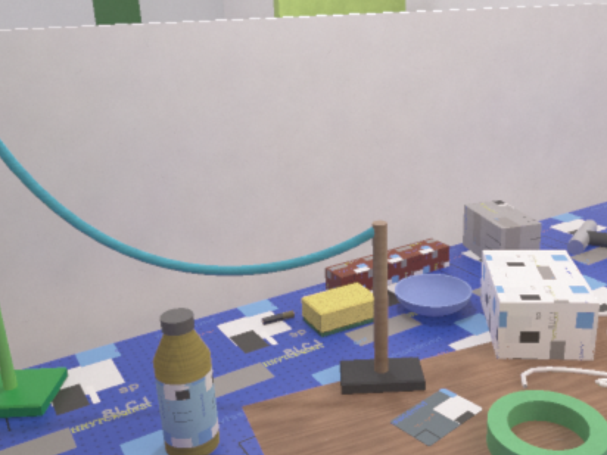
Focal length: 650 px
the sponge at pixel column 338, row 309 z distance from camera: 83.4 cm.
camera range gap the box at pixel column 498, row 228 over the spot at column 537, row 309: 24.3 cm.
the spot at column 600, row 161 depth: 145.9 cm.
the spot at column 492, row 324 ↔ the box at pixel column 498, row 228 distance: 22.8 cm.
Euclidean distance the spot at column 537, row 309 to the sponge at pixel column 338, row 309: 24.6 cm.
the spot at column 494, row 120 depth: 125.9 cm.
